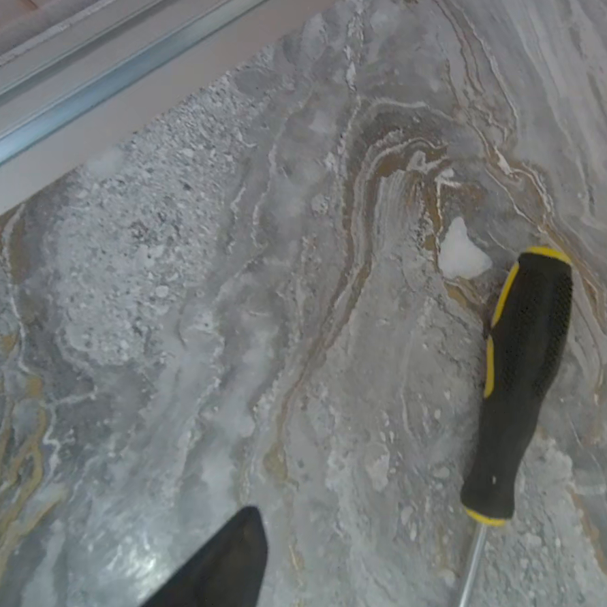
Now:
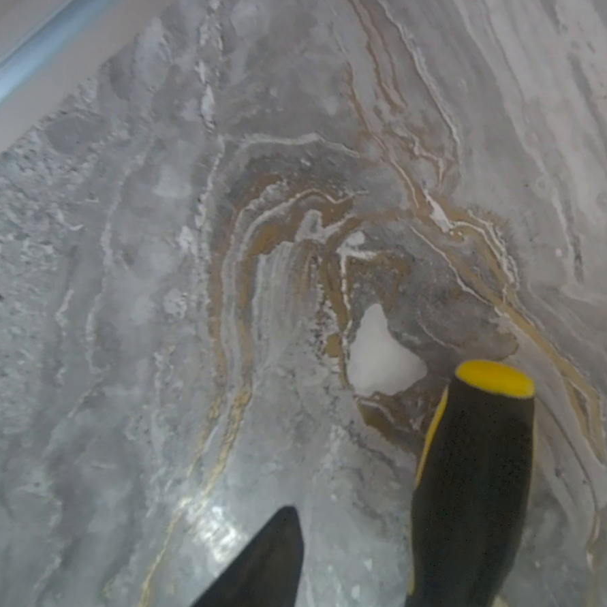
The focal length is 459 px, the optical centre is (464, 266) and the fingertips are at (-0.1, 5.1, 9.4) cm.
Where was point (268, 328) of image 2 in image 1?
[384, 227]
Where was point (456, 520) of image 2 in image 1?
[527, 336]
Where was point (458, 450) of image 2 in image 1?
[529, 293]
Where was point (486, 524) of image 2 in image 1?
[546, 341]
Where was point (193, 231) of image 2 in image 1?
[335, 156]
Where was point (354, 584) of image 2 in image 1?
[436, 408]
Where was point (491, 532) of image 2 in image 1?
[547, 344]
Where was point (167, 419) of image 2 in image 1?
[308, 284]
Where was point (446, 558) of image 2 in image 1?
[518, 363]
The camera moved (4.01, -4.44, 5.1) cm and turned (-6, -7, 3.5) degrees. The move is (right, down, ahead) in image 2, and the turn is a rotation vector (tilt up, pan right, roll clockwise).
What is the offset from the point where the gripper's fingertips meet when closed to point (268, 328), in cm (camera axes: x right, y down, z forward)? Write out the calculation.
Same point in image 1: (384, 227)
Lens distortion: small
Without the rotation = (384, 227) rotated by (6, 7, -3.5) degrees = (436, 182)
Parallax in x = 436 - 268 = 168 px
Pixels from centre = 436 - 464 = -28 px
Depth = (focal length * move right - pixels from centre * move ahead) / parallax = (459 * 4.01 - (-28) * 5.1) / 168 = (1840.59 - (-142.8)) / 168 = 1983.39 / 168 = 11.8 cm
Right of the camera = (x - centre x) * depth / focal length = (268 - 464) * 11.8 / 459 = -5.0 cm
Down from the camera = (y - centre y) * depth / focal length = (328 - 266) * 11.8 / 459 = 1.6 cm
From the fingertips = (right, down, depth) - fingertips = (-5.0, 1.6, 11.8) - (-0.1, 5.1, 9.4) = (-4.9, -3.5, 2.4) cm
If I closed now, would that point be between the fingertips? no
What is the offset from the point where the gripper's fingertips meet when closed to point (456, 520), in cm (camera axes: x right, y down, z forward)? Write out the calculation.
Same point in image 1: (527, 336)
Lens distortion: small
Without the rotation = (527, 336) rotated by (6, 7, -3.5) degrees = (587, 283)
Parallax in y = 283 - 520 = -237 px
Pixels from centre = 283 - 266 = 17 px
Depth = (focal length * move down - pixels from centre * move ahead) / parallax = (459 * (-4.44) - 17 * 5.1) / (-237) = (-2037.96 - 86.7) / (-237) = -2124.66 / (-237) = 9.0 cm
Right of the camera ≈ -0.2 cm
Down from the camera ≈ 4.6 cm
From the fingertips = (right, down, depth) - fingertips = (-0.2, 4.6, 9.0) - (-0.1, 5.1, 9.4) = (-0.1, -0.5, -0.4) cm
If I closed now, would that point be between the fingertips? yes
